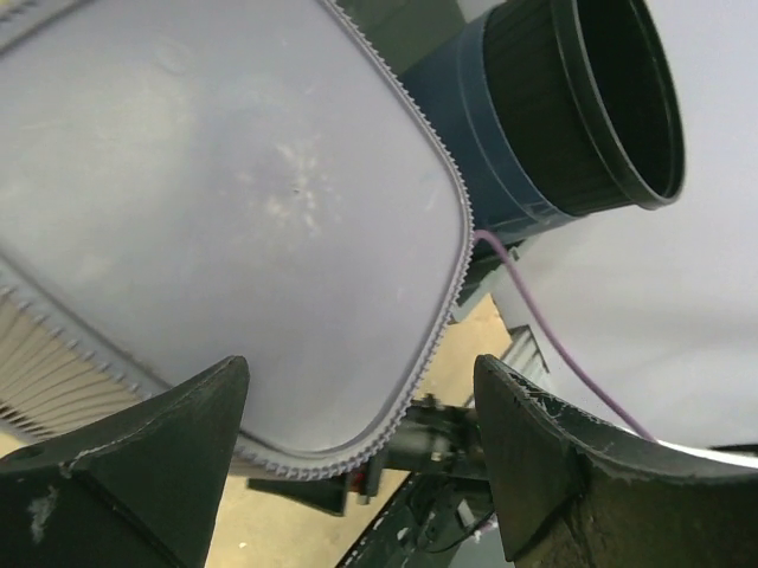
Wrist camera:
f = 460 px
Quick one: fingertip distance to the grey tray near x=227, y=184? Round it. 8 cm
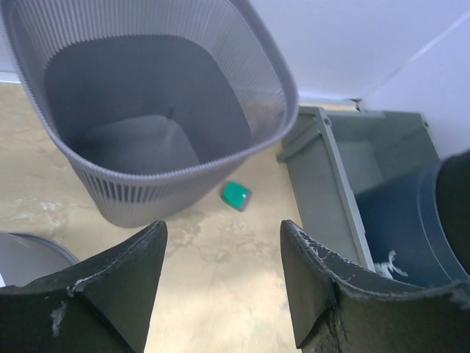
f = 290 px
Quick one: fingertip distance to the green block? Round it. 40 cm
